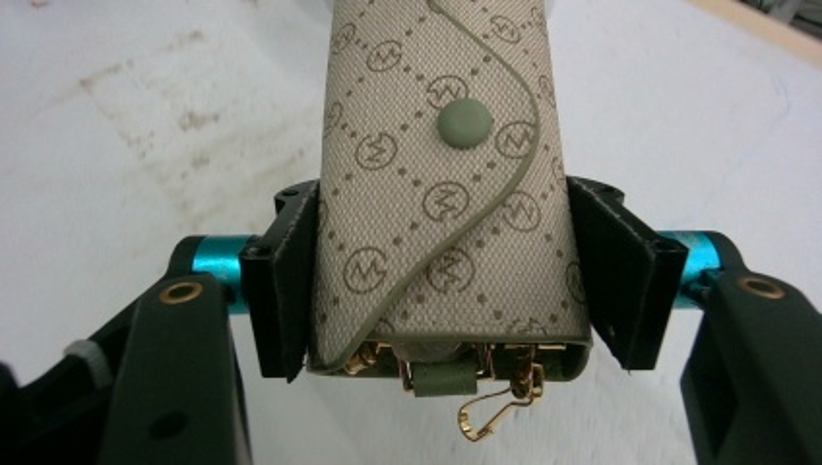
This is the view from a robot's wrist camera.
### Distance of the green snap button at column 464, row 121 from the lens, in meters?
It's 0.093 m away.

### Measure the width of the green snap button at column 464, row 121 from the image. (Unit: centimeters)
About 1.2 cm across.

